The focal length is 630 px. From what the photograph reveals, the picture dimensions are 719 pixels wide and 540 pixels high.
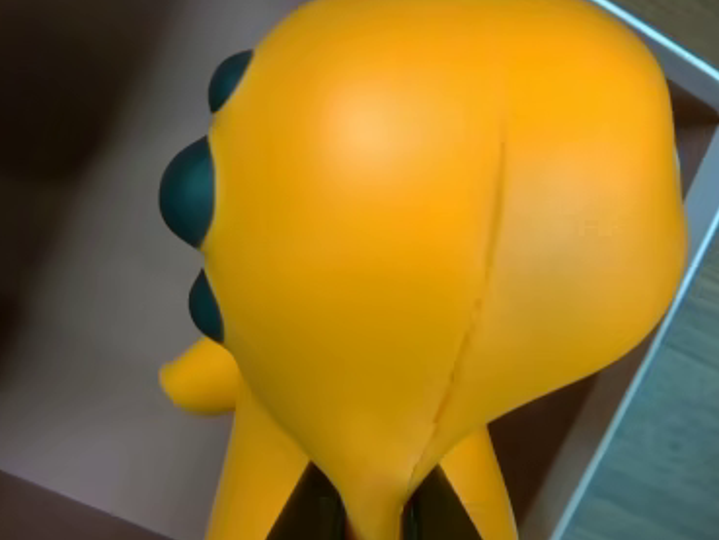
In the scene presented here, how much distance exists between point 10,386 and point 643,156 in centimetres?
20.8

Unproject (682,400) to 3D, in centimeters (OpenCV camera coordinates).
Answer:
(12.6, 5.1, 24.1)

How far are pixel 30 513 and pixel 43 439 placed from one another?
0.023 m

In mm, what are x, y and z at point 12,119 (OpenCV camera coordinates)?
(-110, -48, 202)

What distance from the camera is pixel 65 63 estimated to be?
0.664 feet

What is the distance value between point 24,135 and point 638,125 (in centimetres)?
19.3

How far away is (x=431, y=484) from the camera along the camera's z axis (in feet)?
0.254

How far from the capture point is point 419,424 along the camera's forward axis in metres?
0.072

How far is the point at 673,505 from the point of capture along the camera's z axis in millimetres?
245

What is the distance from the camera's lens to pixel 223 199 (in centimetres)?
7.8

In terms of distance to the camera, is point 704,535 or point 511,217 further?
point 704,535

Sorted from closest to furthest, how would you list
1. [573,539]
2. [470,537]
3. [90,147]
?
[470,537] → [90,147] → [573,539]

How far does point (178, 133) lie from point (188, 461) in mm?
110

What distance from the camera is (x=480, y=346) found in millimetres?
71

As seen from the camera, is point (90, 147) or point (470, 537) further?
point (90, 147)

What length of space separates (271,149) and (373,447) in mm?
36

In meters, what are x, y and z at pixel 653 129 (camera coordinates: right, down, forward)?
(0.036, -0.017, 0.075)

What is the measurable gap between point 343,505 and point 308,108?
1.79 inches

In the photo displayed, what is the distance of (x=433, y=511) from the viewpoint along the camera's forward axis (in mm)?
71

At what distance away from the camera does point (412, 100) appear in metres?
0.069

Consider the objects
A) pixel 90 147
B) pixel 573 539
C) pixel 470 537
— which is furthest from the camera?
pixel 573 539

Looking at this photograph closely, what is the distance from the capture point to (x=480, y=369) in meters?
0.072

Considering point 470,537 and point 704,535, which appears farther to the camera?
point 704,535
